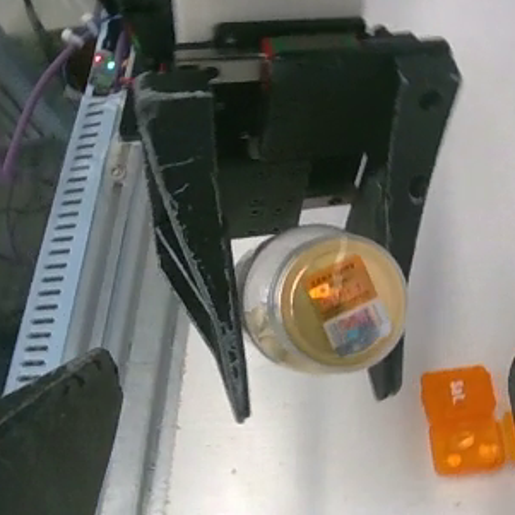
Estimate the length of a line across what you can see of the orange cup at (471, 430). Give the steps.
Actual size ≈ 5.9 cm
Endpoints: (460, 366), (479, 472)
Size in the image = √((479 − 460)² + (472 − 366)²) = 108 px
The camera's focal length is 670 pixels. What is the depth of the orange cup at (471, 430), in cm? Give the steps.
Depth = focal length × actual size ÷ size in the image = 670 × 5.9 ÷ 108 = 36.6 cm
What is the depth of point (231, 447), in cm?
40.8
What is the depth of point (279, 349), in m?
0.20
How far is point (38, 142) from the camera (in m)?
0.56
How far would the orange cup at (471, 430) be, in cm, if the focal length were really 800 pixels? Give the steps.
Depth = focal length × actual size ÷ size in the image = 800 × 5.9 ÷ 108 = 43.7 cm
